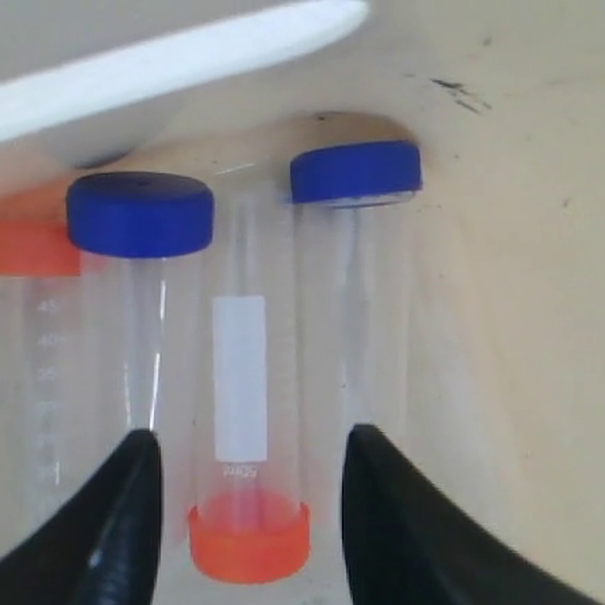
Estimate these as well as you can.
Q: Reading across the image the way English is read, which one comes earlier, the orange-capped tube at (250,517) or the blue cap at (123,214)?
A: the blue cap
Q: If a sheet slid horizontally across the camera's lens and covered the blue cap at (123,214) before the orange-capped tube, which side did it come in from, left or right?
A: left
